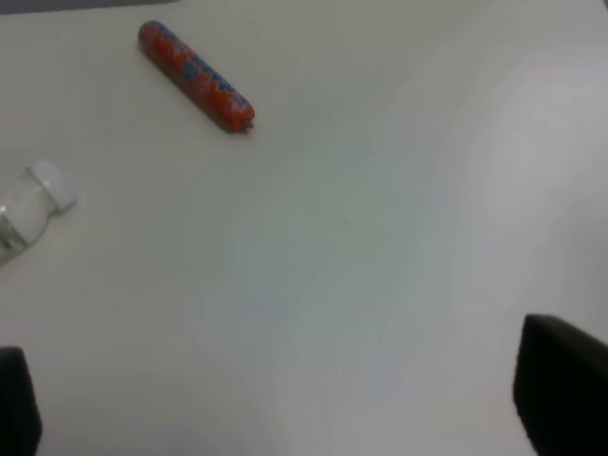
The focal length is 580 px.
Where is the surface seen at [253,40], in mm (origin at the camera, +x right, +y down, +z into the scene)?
(-55, -196, 575)

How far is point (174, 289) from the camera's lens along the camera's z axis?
1.381ft

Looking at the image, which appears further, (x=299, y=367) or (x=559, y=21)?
(x=559, y=21)

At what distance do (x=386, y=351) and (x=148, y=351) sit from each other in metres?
0.160

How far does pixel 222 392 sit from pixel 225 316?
0.177ft

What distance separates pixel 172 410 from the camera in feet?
1.221

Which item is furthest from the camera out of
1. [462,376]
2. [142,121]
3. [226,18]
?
[226,18]

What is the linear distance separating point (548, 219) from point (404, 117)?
0.149 m

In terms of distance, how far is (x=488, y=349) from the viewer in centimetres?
38.8

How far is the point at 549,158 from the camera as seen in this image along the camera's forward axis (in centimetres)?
47.8

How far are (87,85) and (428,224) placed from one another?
13.35 inches

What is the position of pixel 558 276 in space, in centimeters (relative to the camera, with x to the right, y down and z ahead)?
(17.6, 2.6, 41.7)

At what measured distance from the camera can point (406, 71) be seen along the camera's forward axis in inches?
21.34

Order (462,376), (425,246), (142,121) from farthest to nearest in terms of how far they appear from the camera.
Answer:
(142,121) → (425,246) → (462,376)

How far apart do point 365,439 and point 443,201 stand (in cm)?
19.4

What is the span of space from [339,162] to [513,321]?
18.5 cm

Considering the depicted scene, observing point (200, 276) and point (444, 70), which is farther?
point (444, 70)

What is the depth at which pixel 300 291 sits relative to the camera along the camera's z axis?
0.417 meters

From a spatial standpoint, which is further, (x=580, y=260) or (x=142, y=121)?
(x=142, y=121)

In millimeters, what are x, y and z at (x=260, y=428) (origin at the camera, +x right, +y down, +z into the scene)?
(-30, 117, 364)

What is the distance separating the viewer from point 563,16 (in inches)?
22.75

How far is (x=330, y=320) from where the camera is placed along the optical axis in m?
0.404

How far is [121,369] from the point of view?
1.275 ft
